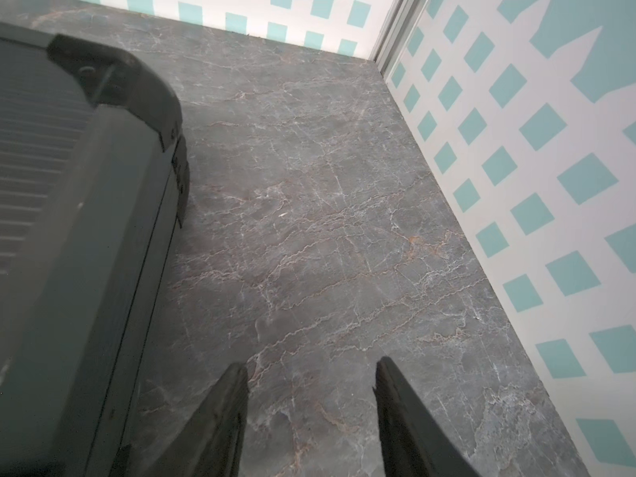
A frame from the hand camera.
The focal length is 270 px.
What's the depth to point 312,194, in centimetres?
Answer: 25.5
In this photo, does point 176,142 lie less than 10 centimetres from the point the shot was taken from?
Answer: No.
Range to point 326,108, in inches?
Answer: 13.0
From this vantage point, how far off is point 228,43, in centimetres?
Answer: 33.4
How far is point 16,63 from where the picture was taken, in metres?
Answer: 0.108
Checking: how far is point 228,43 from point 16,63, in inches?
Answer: 11.0
